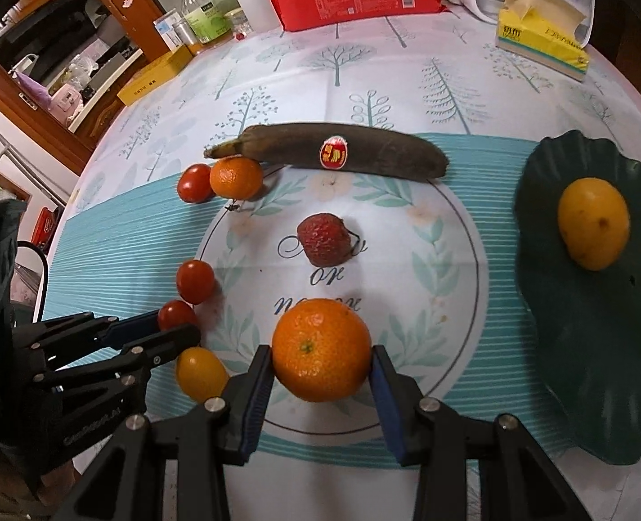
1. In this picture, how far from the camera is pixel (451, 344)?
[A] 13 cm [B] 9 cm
[A] 13 cm
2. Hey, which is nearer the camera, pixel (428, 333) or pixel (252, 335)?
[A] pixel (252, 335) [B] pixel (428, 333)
[B] pixel (428, 333)
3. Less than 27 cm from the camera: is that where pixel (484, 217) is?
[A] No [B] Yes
[B] Yes
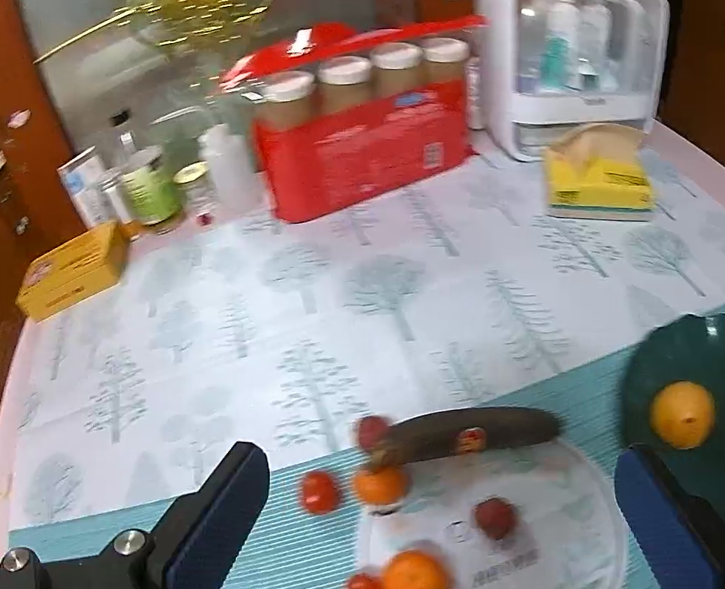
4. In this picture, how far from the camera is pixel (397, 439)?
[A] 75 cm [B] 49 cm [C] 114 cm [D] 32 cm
[D] 32 cm
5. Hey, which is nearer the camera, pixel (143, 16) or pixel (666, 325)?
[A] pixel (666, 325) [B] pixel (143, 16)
[A] pixel (666, 325)
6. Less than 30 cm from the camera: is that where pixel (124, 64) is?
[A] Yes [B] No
[B] No
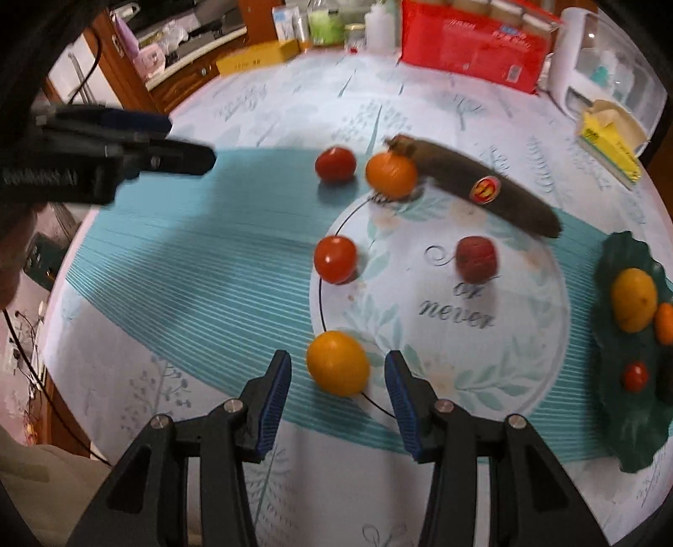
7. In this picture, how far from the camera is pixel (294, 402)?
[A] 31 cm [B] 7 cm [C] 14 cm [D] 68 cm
[C] 14 cm
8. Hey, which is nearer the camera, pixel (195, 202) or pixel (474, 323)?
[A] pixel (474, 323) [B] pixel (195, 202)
[A] pixel (474, 323)
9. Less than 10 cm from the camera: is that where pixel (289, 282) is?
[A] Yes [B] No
[B] No
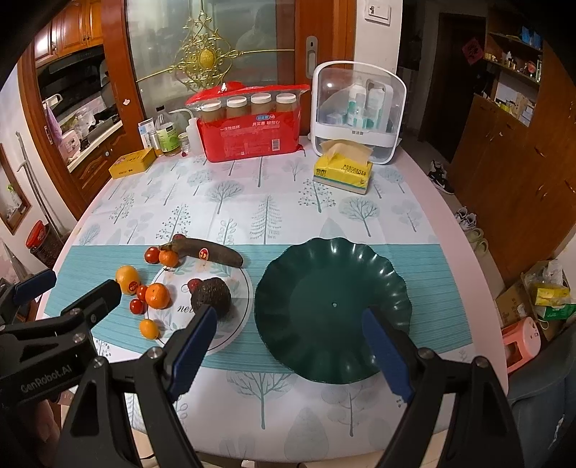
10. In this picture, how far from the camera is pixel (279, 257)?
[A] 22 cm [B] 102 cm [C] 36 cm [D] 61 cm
[C] 36 cm
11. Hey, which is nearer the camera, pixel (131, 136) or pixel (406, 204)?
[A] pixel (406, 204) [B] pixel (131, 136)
[A] pixel (406, 204)
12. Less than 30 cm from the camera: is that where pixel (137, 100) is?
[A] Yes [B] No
[B] No
